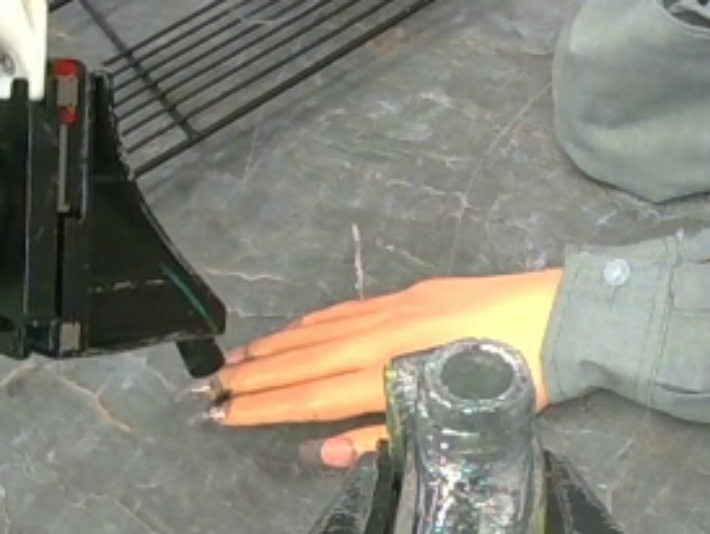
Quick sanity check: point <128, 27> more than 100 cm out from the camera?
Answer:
No.
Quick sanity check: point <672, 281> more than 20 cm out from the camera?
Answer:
Yes.
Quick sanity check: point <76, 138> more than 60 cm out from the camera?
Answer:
No.
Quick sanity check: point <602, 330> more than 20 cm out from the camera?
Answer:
Yes.
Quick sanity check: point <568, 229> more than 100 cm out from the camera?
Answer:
No.
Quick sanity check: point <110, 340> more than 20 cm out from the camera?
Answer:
Yes.
